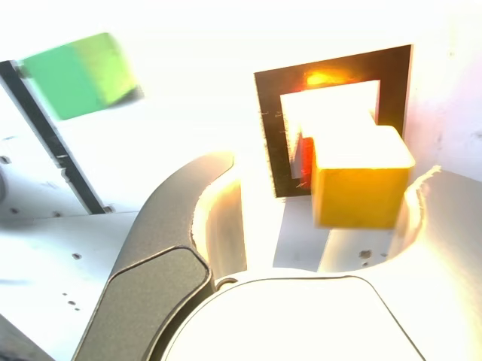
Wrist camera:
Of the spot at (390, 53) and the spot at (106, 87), the spot at (106, 87) is higher.
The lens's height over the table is 0.199 m.
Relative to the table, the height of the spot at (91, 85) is 0.041 m.
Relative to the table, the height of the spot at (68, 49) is 0.040 m.
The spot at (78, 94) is 0.041 m above the table.
